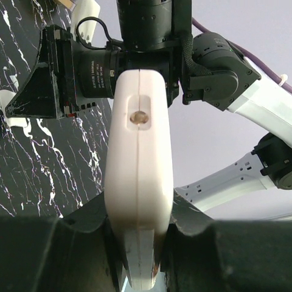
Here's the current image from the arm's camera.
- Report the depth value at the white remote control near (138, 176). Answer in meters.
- Roughly 0.055 meters.
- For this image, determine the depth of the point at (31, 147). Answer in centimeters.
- Roughly 33.4 centimeters from the viewpoint.
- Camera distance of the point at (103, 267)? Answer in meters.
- Roughly 0.062 meters.
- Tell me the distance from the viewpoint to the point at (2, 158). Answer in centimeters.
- It's about 27.8 centimeters away.
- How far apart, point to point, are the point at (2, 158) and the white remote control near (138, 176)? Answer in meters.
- Somewhere around 0.280 meters.
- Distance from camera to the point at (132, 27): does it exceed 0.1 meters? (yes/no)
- yes
